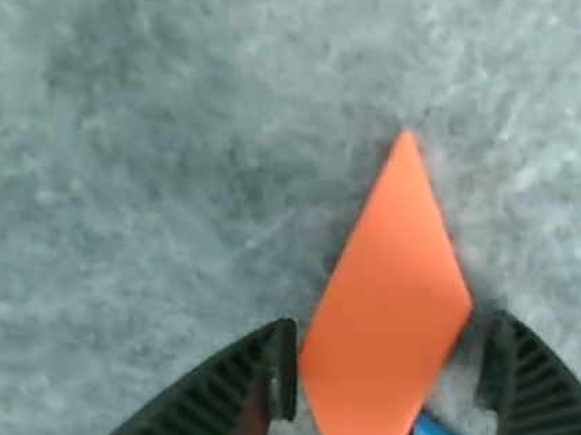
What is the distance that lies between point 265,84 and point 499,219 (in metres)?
0.05

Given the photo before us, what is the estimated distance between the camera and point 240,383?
0.10m

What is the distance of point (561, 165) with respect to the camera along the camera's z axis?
0.358 ft

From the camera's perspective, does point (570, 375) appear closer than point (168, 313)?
Yes

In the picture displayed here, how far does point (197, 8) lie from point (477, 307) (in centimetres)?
7.9

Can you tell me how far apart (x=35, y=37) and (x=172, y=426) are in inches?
3.37

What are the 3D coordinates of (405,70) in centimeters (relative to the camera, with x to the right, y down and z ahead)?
(2.1, -2.7, 11.5)

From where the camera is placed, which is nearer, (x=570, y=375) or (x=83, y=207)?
(x=570, y=375)

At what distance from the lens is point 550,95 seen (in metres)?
0.11

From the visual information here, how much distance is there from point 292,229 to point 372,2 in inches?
1.80

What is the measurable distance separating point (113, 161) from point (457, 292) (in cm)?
7.4

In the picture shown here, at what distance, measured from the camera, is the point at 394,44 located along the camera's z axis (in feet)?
0.38

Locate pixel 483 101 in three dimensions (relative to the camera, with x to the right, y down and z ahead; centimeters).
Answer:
(3.5, -2.1, 11.2)

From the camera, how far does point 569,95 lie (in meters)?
0.11

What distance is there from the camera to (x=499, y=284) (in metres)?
0.11

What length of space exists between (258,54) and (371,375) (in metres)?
0.07

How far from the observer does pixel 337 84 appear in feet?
0.39

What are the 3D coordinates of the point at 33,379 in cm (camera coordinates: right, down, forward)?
(-5.6, 3.6, 14.2)

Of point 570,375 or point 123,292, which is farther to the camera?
point 123,292

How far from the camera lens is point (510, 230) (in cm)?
11.3

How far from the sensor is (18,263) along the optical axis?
0.14 metres
